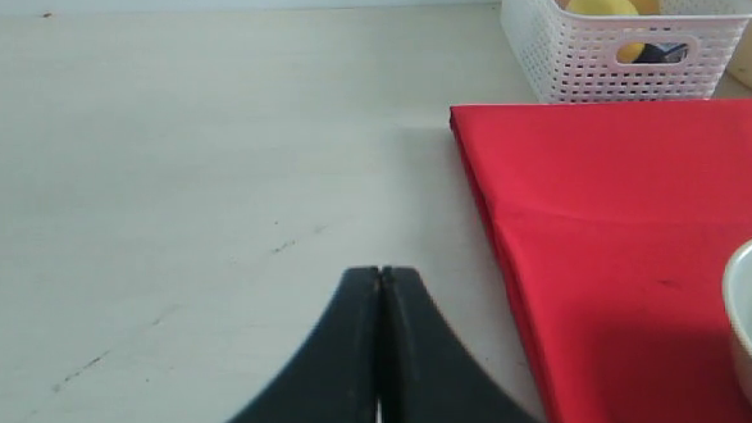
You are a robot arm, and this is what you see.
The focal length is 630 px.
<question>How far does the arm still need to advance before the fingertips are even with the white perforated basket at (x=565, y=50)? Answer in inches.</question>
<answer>14.2in</answer>
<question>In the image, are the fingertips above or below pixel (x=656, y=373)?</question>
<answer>Above</answer>
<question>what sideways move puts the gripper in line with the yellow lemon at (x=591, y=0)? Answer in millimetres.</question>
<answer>Right 164mm</answer>
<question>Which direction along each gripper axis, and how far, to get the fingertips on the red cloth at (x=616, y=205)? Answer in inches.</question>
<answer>Right 5.8in / down 4.0in / forward 10.1in</answer>
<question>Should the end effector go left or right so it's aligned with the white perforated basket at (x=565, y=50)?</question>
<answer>Right</answer>
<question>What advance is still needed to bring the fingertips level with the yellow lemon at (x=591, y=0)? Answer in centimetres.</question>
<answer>40.2cm</answer>
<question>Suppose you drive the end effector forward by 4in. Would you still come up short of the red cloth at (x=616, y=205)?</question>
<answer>Yep</answer>
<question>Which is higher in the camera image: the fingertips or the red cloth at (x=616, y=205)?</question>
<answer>The red cloth at (x=616, y=205)</answer>
